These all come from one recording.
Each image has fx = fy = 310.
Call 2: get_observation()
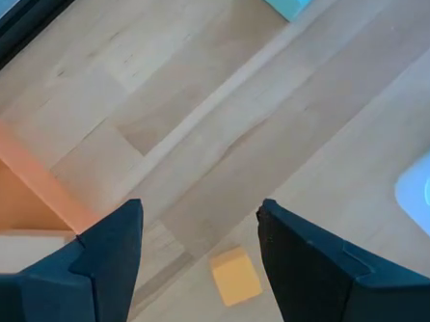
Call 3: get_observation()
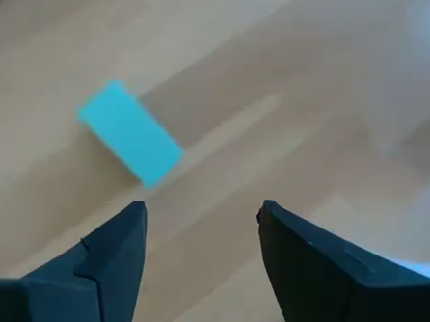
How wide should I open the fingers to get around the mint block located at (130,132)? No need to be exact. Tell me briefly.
The estimated width of the mint block located at (130,132) is 0.03 metres.
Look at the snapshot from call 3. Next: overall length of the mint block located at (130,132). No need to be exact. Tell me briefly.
The longest side of the mint block located at (130,132) is approximately 0.06 metres.
